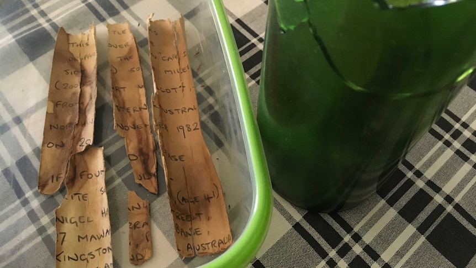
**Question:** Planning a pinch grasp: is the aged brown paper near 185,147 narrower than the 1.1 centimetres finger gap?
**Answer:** Nope

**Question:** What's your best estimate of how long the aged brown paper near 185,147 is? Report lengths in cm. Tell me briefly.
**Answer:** 13.0 centimetres end to end.

